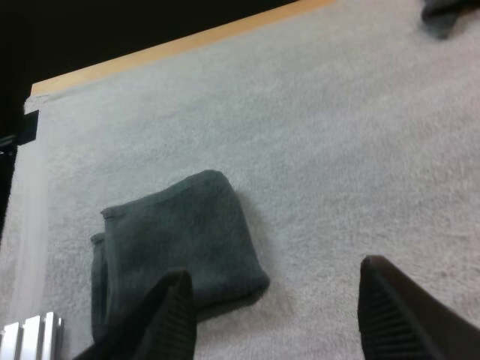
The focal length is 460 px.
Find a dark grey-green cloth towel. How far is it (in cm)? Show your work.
Pixel: (189, 225)
Endpoints: (92, 286), (248, 229)
Size in the image = √((248 - 92)² + (286 - 229)²) = 166 px
True size ≈ 14.5 cm
Distance from the camera = focal length × true size / size in the image = 460 × 14.5 / 166 = 40.2 cm
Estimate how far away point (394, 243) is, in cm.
41.6
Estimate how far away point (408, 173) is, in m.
0.475
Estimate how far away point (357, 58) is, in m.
0.646
